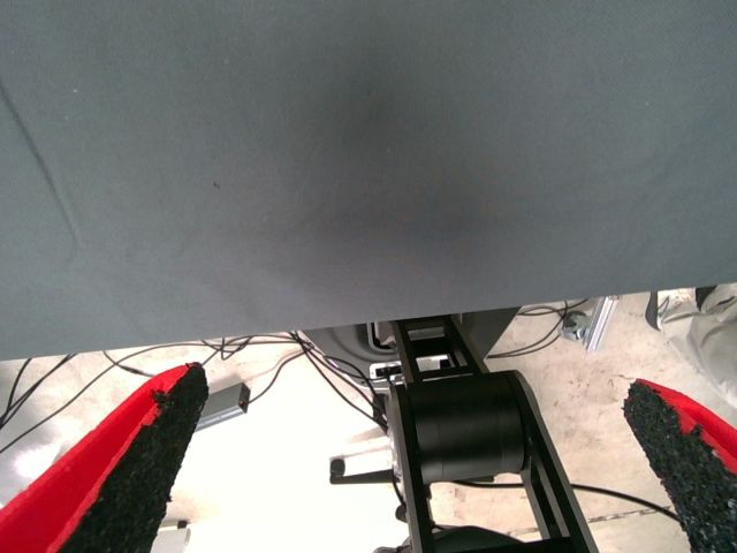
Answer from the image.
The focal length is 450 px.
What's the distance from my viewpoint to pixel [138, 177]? 19.3 cm
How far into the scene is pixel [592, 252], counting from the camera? 23.7 cm
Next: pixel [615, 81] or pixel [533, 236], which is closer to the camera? Pixel [615, 81]
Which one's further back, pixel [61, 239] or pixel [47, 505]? Pixel [61, 239]
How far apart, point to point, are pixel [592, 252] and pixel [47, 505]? 24.2 cm
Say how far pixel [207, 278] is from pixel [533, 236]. 16.5 cm
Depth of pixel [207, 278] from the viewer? 22.3 cm
